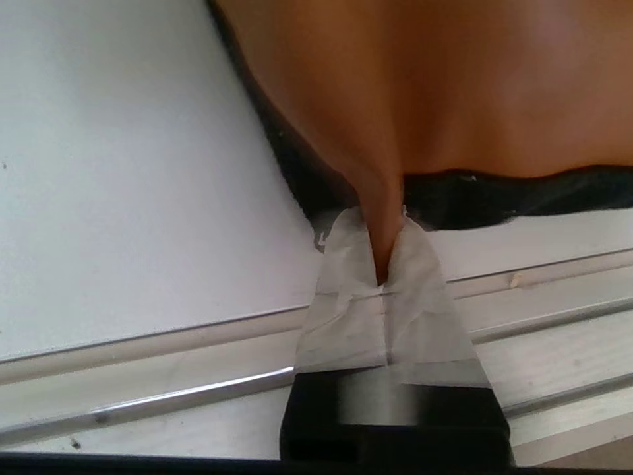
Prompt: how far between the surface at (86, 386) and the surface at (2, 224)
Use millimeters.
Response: 79mm.

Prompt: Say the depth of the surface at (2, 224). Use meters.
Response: 0.189m.

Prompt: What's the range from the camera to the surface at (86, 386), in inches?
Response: 7.3in.

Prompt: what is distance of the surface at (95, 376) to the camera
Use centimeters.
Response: 18.7cm.

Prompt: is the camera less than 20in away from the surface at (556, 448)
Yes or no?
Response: Yes.

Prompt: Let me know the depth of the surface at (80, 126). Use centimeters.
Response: 20.0cm.

